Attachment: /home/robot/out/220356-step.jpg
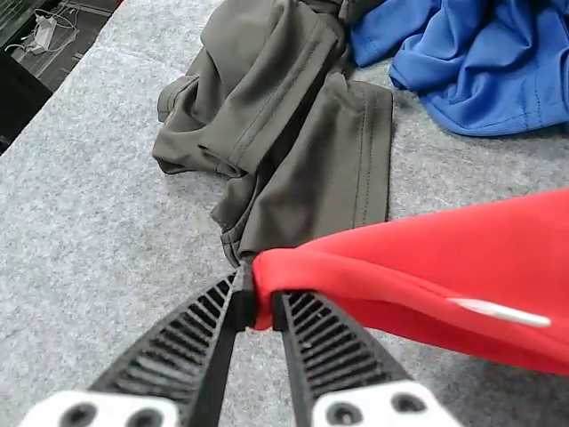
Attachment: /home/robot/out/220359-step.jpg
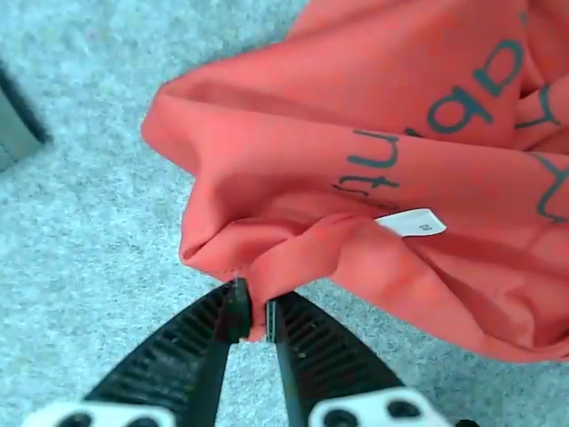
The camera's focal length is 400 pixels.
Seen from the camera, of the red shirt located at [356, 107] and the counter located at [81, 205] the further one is the counter.
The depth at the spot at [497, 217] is 5.2 inches.
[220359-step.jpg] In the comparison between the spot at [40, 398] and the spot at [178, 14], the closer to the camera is the spot at [178, 14].
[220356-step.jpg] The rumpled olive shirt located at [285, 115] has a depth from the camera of 9.5 inches.
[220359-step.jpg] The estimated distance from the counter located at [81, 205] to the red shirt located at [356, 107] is 4.1 inches.
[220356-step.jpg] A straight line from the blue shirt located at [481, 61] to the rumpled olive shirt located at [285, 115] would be 4.4 inches long.
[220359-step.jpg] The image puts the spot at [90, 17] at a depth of 5.0 inches.
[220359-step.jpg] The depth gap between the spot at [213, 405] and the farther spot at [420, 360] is 3.5 inches.
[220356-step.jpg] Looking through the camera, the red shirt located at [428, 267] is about 5.1 inches away.
